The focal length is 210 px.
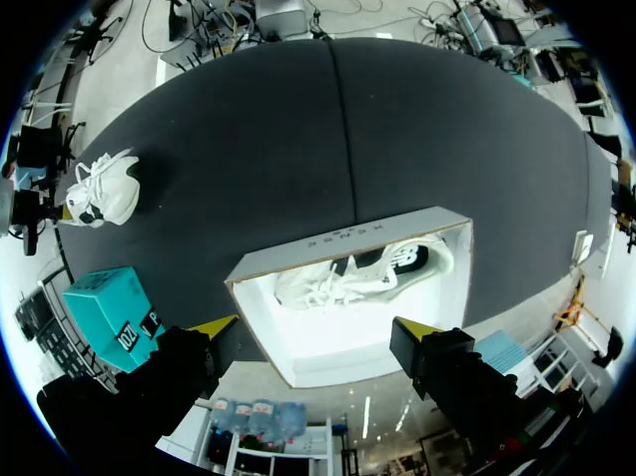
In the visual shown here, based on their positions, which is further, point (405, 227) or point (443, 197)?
point (443, 197)

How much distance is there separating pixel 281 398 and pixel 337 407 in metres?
0.647

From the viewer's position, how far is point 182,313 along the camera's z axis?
0.429m

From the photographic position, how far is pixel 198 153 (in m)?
0.318

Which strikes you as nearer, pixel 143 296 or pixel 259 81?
pixel 259 81

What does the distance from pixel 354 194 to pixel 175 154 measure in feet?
1.146

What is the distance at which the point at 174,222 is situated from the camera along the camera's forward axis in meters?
0.357

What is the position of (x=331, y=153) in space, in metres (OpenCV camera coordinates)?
(0.023, -0.138, 0.322)

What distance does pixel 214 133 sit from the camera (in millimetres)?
308

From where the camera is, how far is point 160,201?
0.343 metres

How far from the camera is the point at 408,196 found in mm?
342

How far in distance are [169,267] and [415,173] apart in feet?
1.784

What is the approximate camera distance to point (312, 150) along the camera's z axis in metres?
0.321

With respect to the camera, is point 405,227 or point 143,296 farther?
point 143,296

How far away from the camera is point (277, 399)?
67.82 inches

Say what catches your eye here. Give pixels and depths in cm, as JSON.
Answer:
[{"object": "white shoebox", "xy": [347, 238], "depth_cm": 31.2}]

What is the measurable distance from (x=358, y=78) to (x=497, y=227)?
1.408ft

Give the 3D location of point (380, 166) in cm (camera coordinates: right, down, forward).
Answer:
(10.5, -12.1, 32.8)
